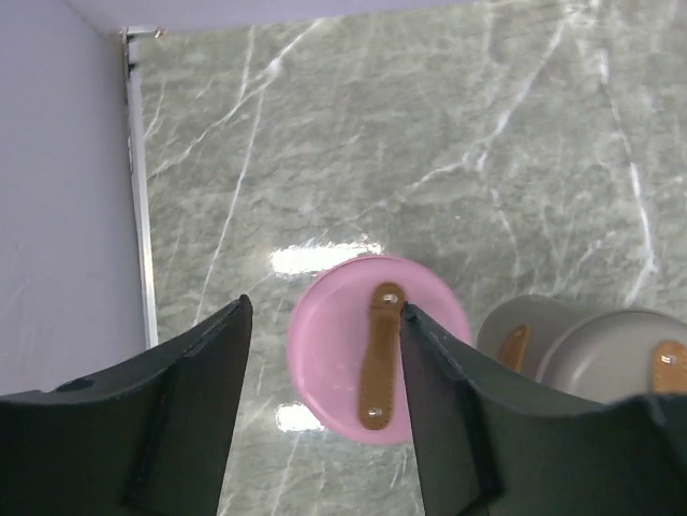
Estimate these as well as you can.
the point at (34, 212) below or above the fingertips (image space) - above
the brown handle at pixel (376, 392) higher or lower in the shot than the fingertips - lower
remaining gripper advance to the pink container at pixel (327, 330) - 40 millimeters
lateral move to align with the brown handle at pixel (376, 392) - right 24 millimeters
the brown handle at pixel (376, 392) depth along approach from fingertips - 8 millimeters
